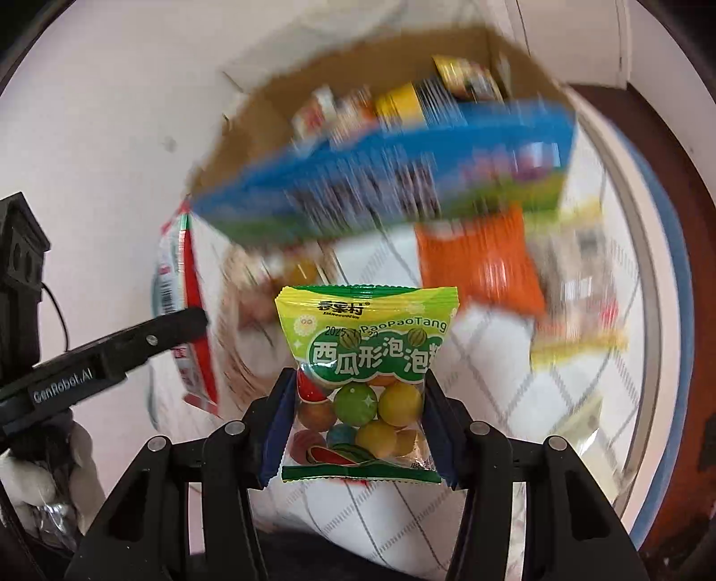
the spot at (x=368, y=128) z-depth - 27.7 centimeters
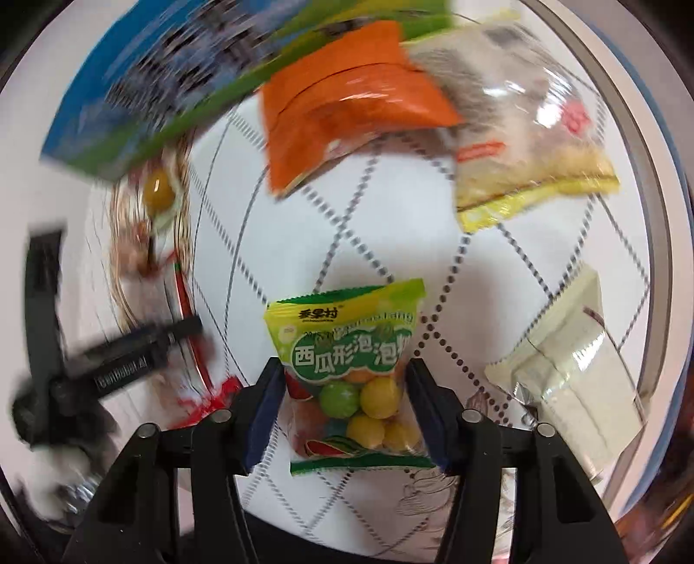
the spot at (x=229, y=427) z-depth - 6.9 centimeters
